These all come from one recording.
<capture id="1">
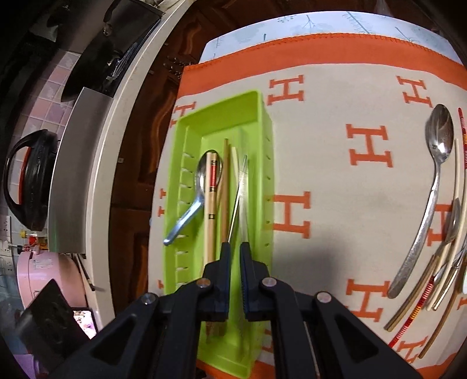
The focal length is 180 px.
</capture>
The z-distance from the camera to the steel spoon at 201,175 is 8 inches.
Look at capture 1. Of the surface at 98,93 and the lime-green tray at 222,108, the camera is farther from the surface at 98,93.
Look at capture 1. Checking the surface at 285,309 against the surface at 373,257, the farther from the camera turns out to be the surface at 373,257.
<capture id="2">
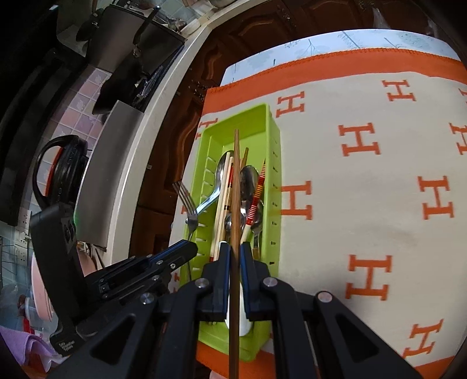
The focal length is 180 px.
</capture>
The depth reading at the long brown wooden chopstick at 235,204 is 6 inches.
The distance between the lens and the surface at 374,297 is 4 inches.
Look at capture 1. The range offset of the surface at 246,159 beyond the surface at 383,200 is 3 inches.
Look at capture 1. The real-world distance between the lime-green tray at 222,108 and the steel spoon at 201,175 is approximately 3 inches.
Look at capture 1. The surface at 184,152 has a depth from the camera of 9 inches.
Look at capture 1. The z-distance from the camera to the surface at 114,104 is 11 inches.
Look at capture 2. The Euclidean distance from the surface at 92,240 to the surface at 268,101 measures 18 inches.
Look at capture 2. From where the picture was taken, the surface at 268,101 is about 10 inches away.
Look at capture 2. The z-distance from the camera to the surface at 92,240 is 11 inches.
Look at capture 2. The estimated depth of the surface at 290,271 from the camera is 7 inches.
